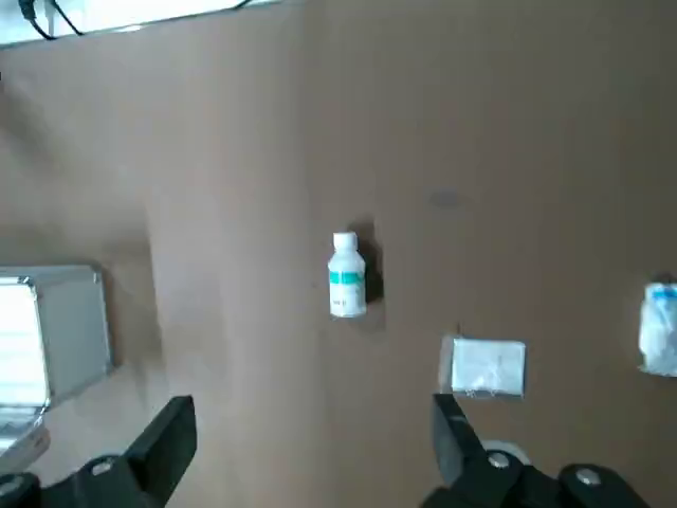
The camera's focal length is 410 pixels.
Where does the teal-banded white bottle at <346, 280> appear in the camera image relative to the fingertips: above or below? above
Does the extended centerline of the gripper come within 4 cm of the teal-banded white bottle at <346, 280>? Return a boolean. true
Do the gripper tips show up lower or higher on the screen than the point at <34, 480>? higher
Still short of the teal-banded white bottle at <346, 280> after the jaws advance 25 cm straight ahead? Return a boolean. true
